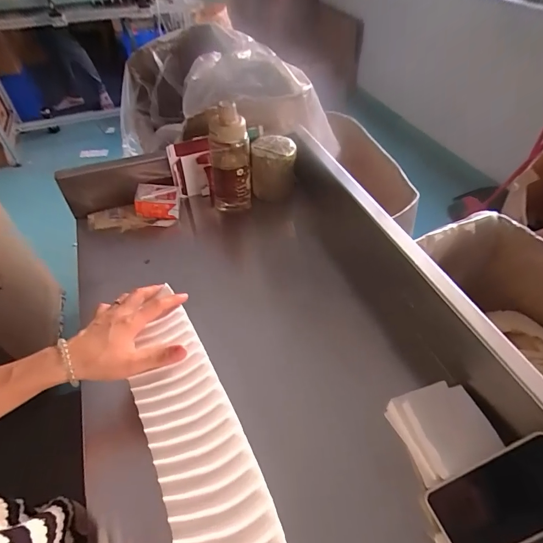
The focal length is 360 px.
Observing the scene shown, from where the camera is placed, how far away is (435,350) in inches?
21.85

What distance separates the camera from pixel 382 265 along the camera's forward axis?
65.1 cm

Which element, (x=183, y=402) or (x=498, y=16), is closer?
(x=183, y=402)

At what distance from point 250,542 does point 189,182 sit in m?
0.669

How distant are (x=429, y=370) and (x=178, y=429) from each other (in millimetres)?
387

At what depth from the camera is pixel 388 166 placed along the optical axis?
4.243 ft

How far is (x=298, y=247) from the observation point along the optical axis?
70.1 centimetres

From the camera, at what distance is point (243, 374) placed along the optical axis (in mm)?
694

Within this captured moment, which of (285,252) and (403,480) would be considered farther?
(285,252)

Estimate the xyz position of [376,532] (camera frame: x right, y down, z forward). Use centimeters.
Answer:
(14.2, 35.3, 48.2)

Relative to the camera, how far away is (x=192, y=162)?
76.1 cm

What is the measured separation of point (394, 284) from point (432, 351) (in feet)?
0.430

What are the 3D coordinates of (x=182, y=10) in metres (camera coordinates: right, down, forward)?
(-0.572, -1.683, 2.288)

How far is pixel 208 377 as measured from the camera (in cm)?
42.3

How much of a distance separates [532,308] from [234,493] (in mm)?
884

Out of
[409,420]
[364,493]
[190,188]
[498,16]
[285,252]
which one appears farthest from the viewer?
[498,16]

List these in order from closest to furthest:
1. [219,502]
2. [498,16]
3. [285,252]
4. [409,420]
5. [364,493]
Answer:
[219,502] → [409,420] → [364,493] → [285,252] → [498,16]

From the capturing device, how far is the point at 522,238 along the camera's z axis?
837 mm

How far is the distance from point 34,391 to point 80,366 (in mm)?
51

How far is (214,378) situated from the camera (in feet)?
1.382

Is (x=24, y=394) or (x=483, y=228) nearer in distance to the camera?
(x=24, y=394)

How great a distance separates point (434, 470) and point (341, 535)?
180mm

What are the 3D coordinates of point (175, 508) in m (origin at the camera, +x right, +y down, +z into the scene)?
(-0.090, 0.223, 0.336)
